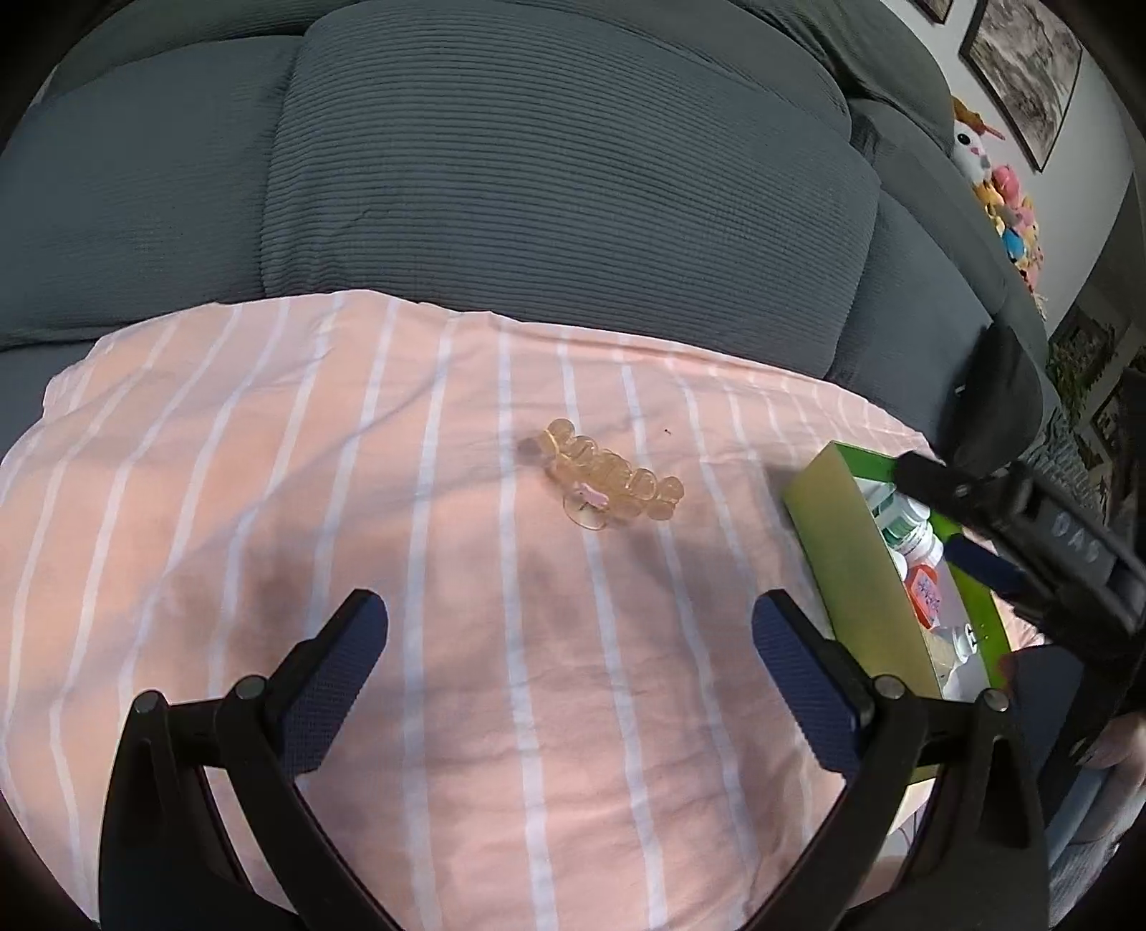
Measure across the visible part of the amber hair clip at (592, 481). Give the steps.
Real size ≈ 8.2 cm
Endpoints: (547, 458), (665, 520)
Size in the image = sqrt((665 - 547)^2 + (520 - 458)^2) = 133 px
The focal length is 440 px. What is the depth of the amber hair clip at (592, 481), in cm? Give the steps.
Depth = focal length * real size / size in the image = 440 * 8.2 / 133 = 27.1 cm
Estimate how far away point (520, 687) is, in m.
0.20
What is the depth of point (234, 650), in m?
0.15
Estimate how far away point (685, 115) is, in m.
0.28
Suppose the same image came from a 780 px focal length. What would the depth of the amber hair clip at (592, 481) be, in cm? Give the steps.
Depth = focal length * real size / size in the image = 780 * 8.2 / 133 = 48.1 cm
